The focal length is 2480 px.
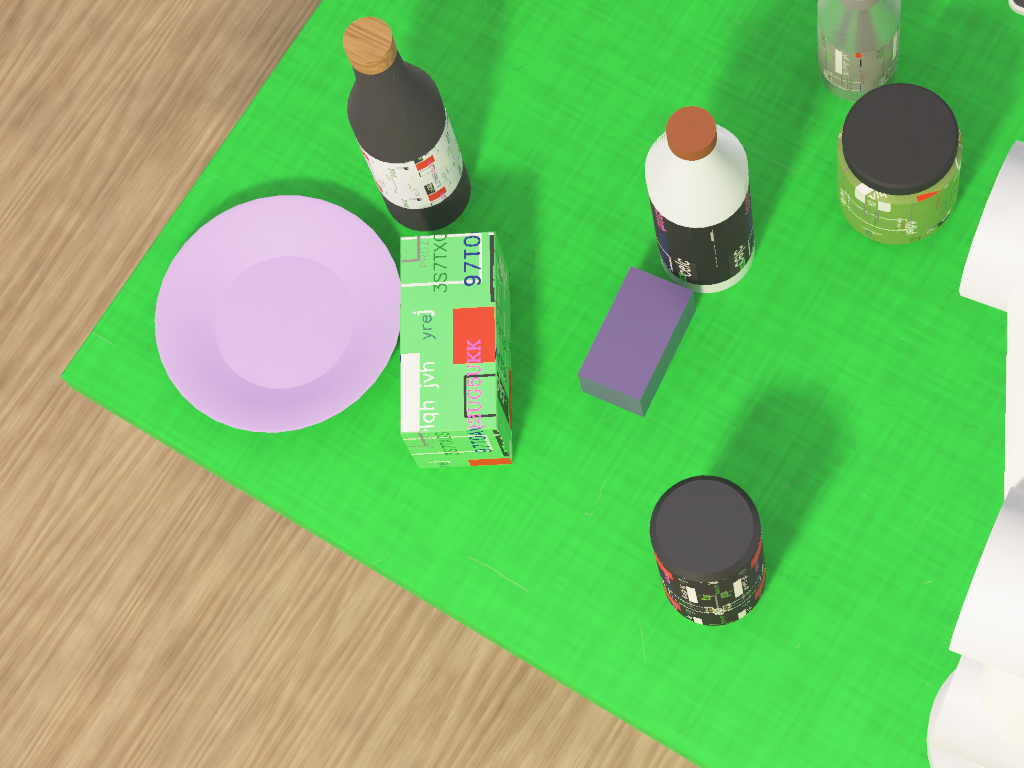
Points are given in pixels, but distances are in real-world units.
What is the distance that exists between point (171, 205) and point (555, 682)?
62.8 centimetres

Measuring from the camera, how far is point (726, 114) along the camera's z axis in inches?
66.44

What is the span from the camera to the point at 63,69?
2555mm

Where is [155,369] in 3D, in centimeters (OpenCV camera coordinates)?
(-24.1, -1.0, 168.0)

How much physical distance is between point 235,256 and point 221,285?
0.072 ft

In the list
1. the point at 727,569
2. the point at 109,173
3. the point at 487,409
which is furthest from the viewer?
the point at 109,173

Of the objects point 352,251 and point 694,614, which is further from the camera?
point 352,251

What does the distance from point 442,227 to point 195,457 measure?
0.228 meters

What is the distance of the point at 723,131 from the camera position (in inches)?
59.96

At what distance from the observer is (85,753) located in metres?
2.320

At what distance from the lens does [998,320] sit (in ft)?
5.305

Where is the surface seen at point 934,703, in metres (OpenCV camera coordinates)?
(0.257, 0.195, 1.511)

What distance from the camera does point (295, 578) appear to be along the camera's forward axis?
92.49 inches

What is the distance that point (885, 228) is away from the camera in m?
1.613

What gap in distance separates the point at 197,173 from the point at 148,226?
73 millimetres

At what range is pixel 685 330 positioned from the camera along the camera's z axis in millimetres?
1639

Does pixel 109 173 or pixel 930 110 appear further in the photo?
pixel 109 173
